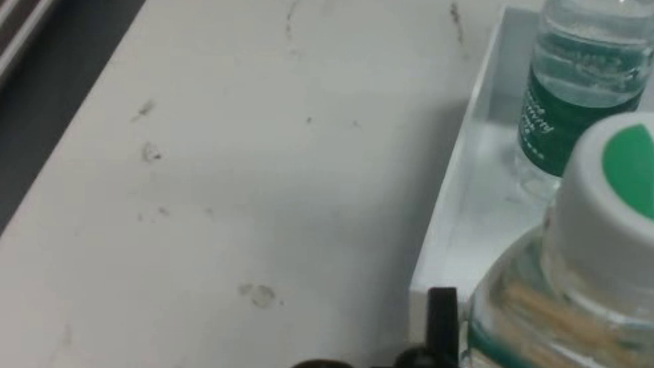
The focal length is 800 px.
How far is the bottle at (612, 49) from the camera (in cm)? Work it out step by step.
Physical size ~ 5.5 cm
Opposite edges: (537, 35), (653, 58)
Size in the image = sqrt((653 - 537)**2 + (58 - 35)**2) = 118 px
Depth = focal length * physical size / size in the image = 800 * 5.5 / 118 = 37.3 cm
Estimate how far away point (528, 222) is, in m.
0.456
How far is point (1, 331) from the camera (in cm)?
41.8
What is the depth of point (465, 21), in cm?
55.5
